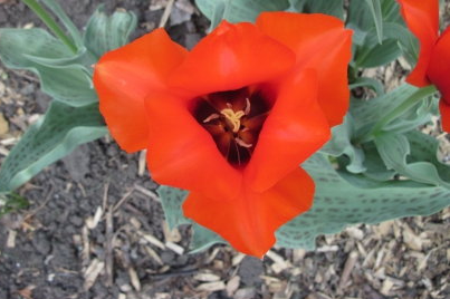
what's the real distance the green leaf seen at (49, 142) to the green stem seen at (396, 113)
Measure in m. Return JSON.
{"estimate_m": 0.190}
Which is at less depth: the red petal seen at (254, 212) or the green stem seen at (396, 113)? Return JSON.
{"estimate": "red petal"}
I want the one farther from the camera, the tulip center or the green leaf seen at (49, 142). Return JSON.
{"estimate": "green leaf"}
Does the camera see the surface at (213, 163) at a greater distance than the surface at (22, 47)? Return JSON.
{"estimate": false}
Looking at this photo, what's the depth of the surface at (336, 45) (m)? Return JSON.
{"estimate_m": 0.251}
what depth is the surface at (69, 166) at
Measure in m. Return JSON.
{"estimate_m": 0.454}
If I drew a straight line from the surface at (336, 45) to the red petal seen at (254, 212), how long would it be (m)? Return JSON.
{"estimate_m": 0.071}
